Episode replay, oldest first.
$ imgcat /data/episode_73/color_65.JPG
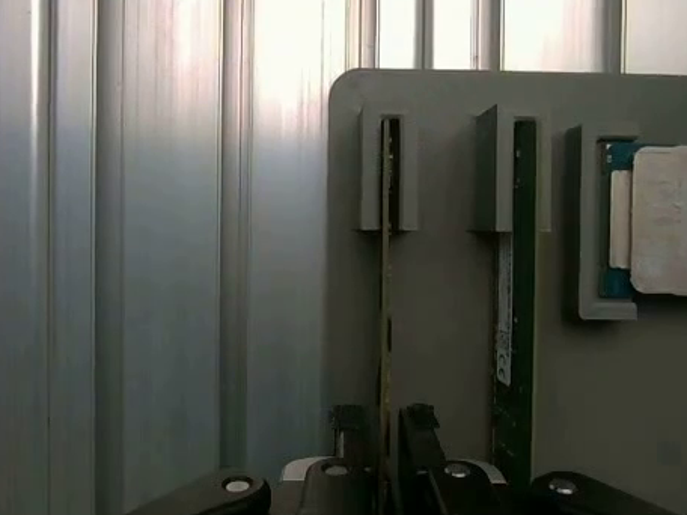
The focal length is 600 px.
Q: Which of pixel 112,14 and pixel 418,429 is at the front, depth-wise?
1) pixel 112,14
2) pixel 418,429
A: 2)
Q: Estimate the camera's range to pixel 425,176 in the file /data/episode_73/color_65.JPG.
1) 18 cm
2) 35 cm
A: 1)
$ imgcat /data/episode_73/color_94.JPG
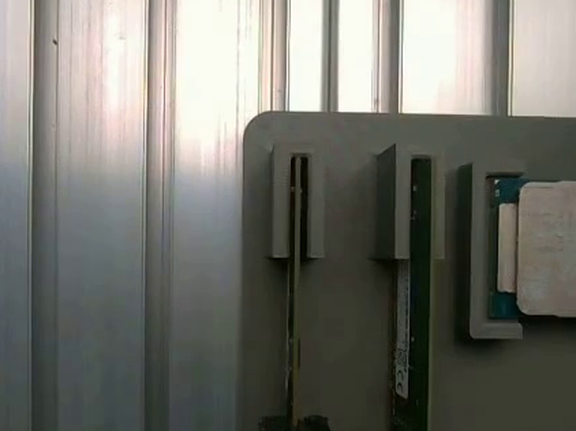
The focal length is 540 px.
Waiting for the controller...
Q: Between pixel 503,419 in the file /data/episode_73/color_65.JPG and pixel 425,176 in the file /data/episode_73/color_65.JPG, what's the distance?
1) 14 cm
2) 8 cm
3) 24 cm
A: 2)
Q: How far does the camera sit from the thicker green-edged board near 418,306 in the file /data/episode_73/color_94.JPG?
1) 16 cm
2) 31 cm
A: 1)
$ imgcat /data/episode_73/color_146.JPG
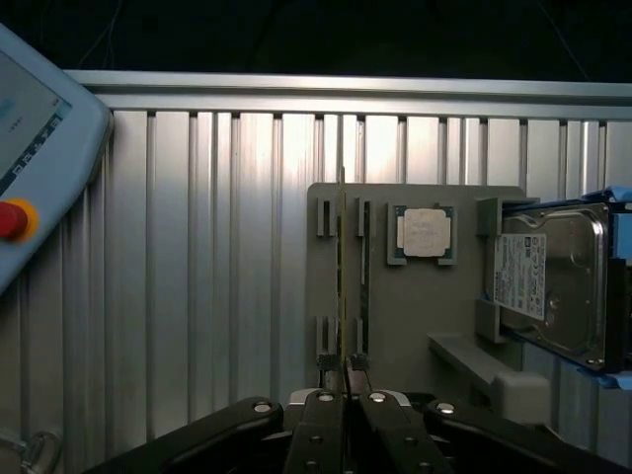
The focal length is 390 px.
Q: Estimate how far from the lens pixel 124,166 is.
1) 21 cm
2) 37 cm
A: 2)
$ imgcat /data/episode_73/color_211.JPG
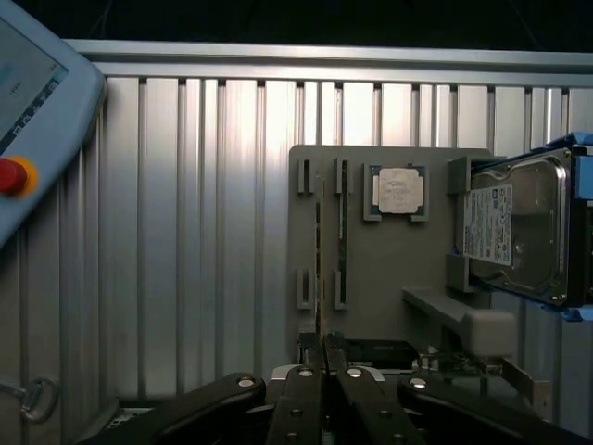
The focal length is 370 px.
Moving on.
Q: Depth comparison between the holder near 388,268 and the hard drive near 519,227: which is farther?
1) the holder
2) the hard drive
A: 1)
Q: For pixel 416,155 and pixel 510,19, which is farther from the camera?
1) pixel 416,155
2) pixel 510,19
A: 2)
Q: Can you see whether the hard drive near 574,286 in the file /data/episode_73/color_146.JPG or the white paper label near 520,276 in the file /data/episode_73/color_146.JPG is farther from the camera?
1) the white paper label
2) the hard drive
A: 1)
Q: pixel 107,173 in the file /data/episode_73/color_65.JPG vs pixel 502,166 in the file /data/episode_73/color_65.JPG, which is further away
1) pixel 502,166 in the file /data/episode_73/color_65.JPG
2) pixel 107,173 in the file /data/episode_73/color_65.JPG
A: 2)
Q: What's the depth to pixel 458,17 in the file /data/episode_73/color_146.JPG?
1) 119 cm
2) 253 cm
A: 1)
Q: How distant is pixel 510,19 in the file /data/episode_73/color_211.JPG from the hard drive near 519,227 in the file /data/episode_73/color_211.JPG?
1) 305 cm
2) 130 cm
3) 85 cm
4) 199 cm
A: 2)
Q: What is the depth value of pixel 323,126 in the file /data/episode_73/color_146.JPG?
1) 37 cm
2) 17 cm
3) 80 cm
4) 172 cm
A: 1)
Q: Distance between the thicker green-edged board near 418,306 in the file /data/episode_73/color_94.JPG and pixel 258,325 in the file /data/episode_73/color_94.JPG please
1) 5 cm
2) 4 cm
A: 1)
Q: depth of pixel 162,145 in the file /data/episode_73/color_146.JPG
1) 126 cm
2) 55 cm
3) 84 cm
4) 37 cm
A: 4)
